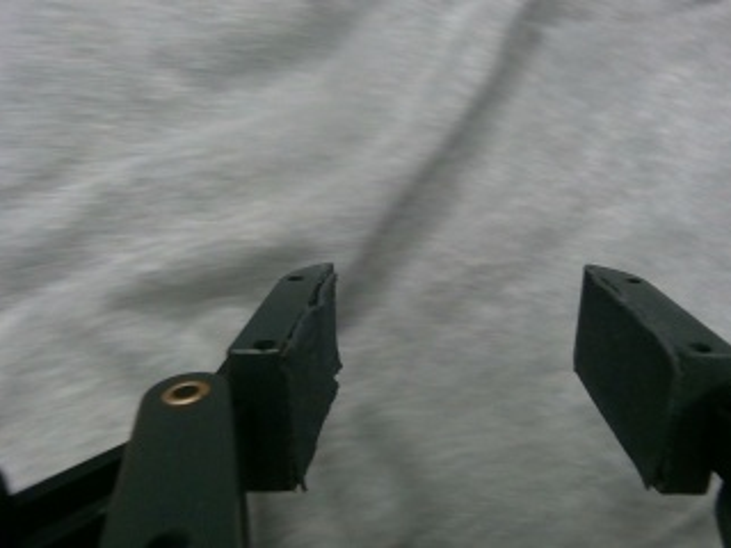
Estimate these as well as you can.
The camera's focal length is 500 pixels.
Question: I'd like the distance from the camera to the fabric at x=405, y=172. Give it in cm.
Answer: 16.7 centimetres

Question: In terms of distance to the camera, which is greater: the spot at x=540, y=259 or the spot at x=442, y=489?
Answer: The spot at x=540, y=259

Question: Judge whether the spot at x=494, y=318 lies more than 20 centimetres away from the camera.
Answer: No

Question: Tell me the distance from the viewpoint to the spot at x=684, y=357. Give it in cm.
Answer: 6.5 centimetres

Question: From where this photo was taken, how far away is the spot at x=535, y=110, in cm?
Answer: 17.9 centimetres

